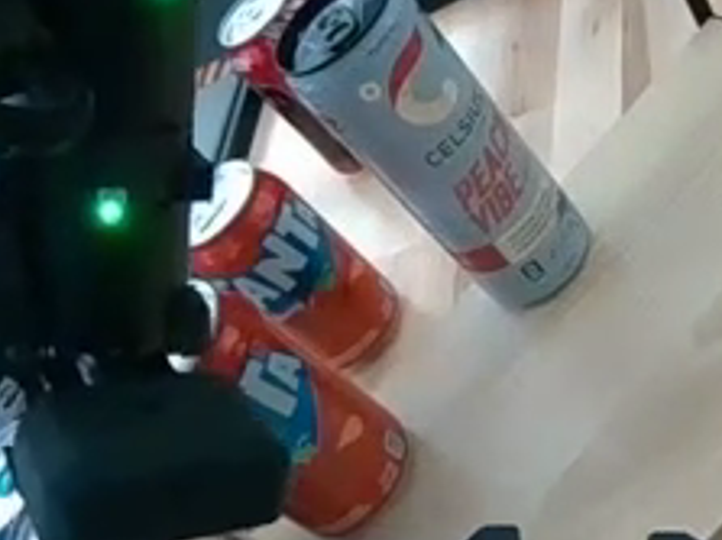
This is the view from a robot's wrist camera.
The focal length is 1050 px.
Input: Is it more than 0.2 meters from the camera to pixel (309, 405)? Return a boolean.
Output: true
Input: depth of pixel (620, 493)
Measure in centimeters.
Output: 38.9 centimeters
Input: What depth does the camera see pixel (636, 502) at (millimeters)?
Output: 380 millimeters
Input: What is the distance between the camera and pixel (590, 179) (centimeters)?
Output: 50.4 centimeters
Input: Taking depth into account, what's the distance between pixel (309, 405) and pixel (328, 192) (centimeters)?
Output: 32.9 centimeters
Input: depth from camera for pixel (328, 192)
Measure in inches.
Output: 28.8 inches
